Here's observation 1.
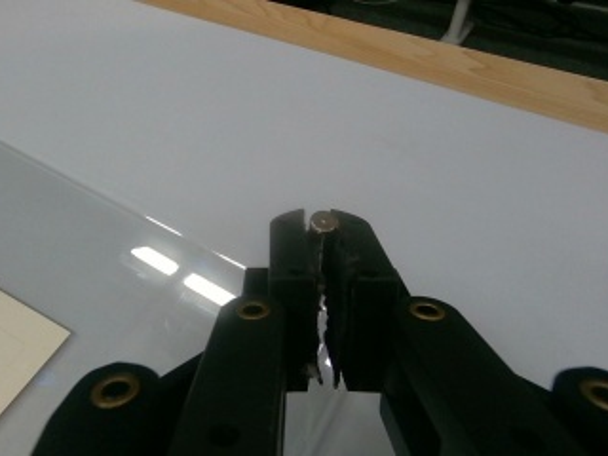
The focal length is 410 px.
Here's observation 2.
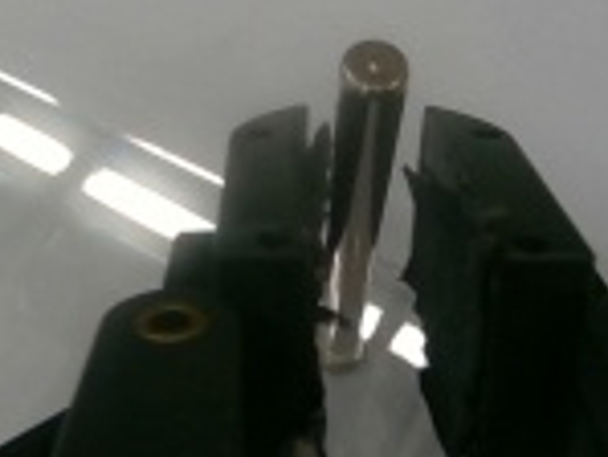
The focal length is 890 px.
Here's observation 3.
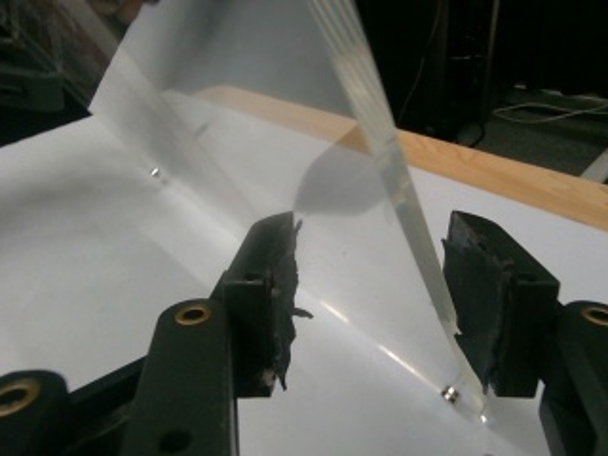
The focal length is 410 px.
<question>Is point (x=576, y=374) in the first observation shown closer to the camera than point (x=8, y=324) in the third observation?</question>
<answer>yes</answer>
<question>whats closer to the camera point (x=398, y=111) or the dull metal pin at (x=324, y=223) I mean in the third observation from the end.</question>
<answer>the dull metal pin at (x=324, y=223)</answer>
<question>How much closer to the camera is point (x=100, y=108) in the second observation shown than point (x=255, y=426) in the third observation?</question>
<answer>26 millimetres</answer>
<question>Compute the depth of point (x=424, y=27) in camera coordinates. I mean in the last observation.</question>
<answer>about 1364 millimetres</answer>
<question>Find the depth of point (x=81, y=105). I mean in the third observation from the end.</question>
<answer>about 225 millimetres</answer>
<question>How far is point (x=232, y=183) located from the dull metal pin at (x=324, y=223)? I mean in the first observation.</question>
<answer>about 98 millimetres</answer>
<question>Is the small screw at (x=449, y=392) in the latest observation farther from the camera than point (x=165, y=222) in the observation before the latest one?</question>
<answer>yes</answer>
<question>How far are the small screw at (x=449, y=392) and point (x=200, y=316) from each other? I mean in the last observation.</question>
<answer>about 151 millimetres</answer>
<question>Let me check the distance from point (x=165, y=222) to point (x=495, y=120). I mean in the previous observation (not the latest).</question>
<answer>about 61 millimetres</answer>
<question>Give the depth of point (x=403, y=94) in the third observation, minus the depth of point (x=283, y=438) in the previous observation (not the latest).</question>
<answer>1433 millimetres</answer>
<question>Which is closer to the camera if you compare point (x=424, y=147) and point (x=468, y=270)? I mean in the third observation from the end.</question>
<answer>point (x=468, y=270)</answer>
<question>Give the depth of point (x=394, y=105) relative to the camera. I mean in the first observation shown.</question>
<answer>about 229 millimetres</answer>
